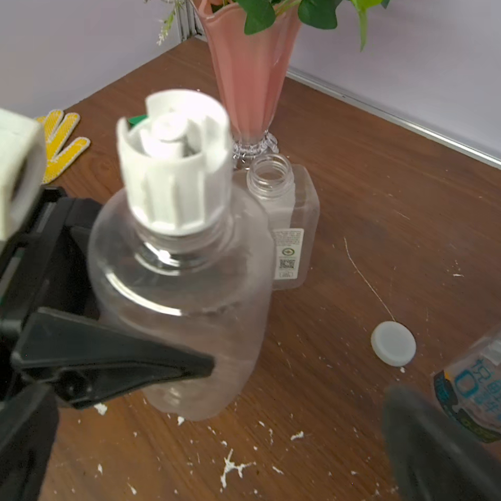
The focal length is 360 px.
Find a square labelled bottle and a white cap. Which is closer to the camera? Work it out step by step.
Square labelled bottle: at (279, 182), depth: about 33.0 cm
White cap: at (176, 164), depth: about 9.1 cm
Depths: 9.1 < 33.0
Closer to the camera: white cap
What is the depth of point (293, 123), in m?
0.62
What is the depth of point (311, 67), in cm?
67.3
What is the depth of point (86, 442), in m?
0.34
